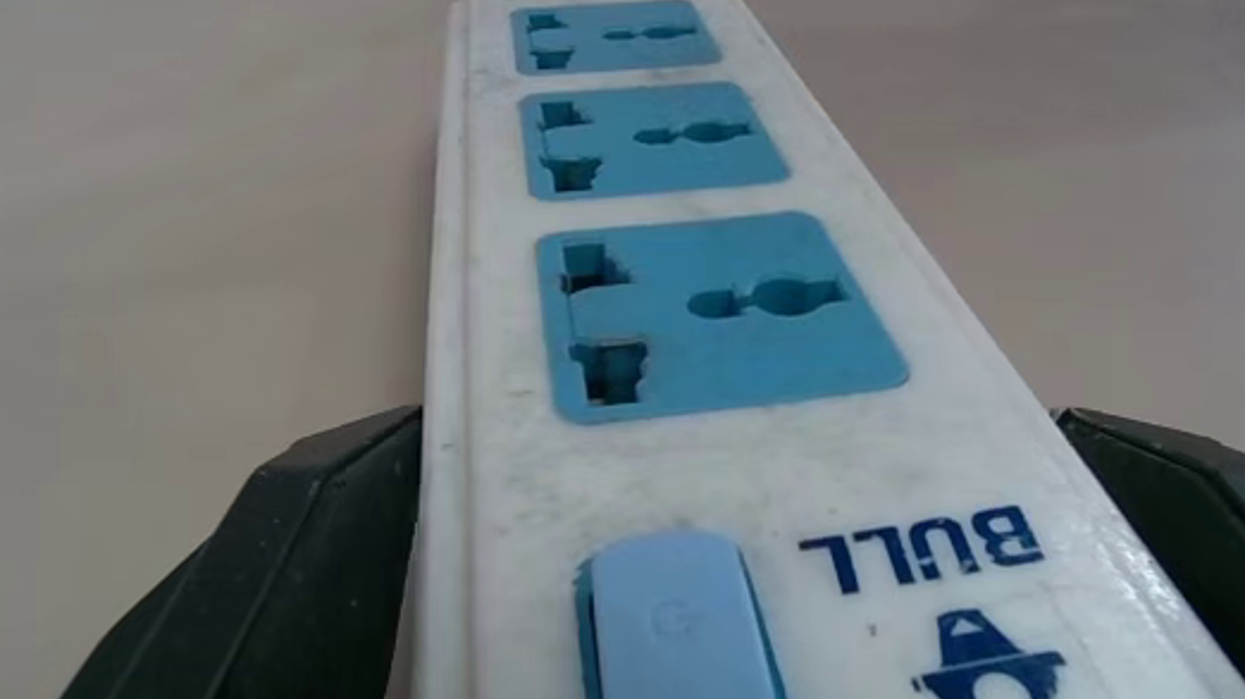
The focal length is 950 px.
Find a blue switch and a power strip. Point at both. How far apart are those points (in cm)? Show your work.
Blue switch: at (685, 681), depth ≈ 6.4 cm
Power strip: at (914, 693), depth ≈ 6.6 cm
Gap in the image plane ≈ 1.6 cm
Depth gap = 6.6 − 6.4 = 0.2 cm
Straight-line distance = √(gap in the image plane² + depth gap²) = √(1.6² + 0.2²) = 1.6 cm
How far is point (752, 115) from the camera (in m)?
0.135
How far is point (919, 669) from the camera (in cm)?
6.7
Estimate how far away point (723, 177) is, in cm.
12.1
